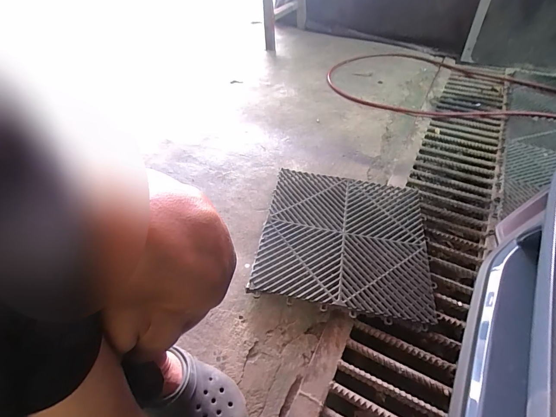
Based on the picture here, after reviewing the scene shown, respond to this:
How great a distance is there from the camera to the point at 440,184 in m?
0.968

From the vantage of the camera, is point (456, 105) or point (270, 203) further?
point (456, 105)

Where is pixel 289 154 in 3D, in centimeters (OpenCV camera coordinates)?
(3.8, -17.8, 104.6)

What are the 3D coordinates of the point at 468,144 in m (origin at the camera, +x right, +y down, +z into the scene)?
(0.667, -0.223, 1.115)

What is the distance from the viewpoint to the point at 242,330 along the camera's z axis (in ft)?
2.151

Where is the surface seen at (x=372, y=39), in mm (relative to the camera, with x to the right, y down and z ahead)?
(592, -1063, 1994)

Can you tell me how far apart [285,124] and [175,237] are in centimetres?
102.9

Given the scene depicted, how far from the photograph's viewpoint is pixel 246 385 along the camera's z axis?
0.590 metres

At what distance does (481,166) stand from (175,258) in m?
1.092

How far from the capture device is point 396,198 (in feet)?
2.968

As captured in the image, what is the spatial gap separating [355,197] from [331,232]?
0.501 ft

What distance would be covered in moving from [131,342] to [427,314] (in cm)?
59.3

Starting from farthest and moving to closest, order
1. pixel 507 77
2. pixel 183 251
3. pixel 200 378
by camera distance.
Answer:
pixel 507 77
pixel 200 378
pixel 183 251

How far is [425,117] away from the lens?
4.049 feet

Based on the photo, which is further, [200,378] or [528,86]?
[528,86]

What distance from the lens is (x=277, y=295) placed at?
685mm

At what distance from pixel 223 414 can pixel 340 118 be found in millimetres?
1008

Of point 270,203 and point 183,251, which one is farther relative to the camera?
point 270,203

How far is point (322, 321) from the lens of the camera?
672mm

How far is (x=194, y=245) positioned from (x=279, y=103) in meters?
1.179

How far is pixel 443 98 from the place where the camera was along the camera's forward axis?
134.7 cm

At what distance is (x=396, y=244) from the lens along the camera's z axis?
2.576 ft

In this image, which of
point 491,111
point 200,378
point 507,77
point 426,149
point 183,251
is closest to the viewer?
point 183,251
